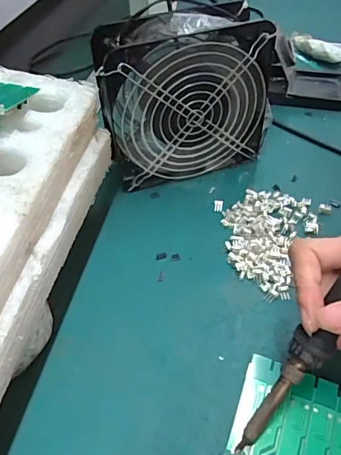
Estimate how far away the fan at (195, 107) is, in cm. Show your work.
Endpoints: (93, 67), (276, 33)
Real size ≈ 17.4 cm
Size in pixels = sqrt((276 - 93)^2 + (67 - 33)^2) = 186 px
Focal length ≈ 410 px
Depth = focal length * real size / size in pixels = 410 * 17.4 / 186 = 38.4 cm
